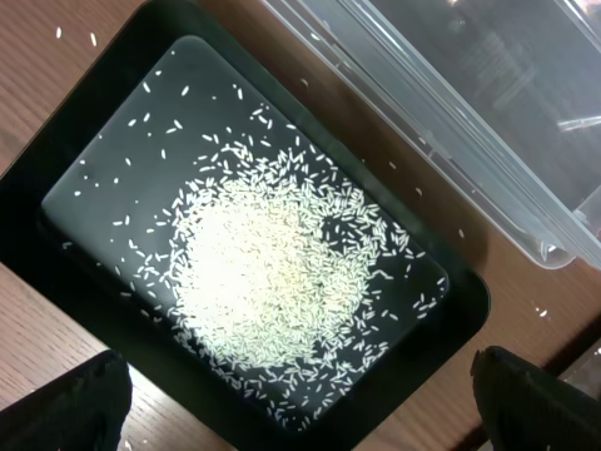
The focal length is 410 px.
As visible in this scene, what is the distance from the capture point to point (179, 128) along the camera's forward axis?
262 millimetres

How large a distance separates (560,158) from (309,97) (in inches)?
6.77

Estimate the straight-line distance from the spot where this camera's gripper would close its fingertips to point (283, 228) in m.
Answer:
0.18

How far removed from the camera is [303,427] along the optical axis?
0.998 feet

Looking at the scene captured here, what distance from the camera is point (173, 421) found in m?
0.30

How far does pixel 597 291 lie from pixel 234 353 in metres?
0.27

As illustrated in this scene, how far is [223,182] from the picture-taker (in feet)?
0.88

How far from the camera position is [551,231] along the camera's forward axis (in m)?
0.21

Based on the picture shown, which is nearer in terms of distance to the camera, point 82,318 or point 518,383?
point 518,383

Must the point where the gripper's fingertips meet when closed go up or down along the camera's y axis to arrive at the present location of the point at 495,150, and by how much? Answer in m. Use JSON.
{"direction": "up", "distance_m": 0.066}

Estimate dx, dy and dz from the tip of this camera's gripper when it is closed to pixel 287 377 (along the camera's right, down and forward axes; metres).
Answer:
(-0.008, 0.077, 0.201)

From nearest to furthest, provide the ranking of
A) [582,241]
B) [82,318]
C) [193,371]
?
[582,241] → [82,318] → [193,371]

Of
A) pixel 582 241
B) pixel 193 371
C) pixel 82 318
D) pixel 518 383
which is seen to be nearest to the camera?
pixel 518 383

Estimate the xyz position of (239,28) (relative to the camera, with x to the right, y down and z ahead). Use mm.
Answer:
(-38, -124, 255)

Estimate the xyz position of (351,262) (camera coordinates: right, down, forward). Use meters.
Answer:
(0.035, 0.025, 0.281)

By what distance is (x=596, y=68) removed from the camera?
0.26 meters

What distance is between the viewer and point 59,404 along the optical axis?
6.9 centimetres

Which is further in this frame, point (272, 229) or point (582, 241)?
point (272, 229)

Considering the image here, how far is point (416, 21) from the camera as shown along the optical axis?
0.835 feet

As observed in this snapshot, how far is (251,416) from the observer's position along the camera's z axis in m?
0.30

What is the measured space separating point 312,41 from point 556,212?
17.0 centimetres

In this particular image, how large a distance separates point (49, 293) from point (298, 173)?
0.17 meters

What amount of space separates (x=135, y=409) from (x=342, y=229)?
204mm

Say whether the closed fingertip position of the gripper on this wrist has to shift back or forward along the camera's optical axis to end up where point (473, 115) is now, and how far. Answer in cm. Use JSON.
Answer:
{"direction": "forward", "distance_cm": 7.3}

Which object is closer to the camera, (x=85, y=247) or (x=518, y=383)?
(x=518, y=383)

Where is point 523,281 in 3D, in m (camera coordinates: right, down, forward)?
(0.159, 0.040, 0.290)

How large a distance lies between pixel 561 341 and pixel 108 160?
0.34 metres
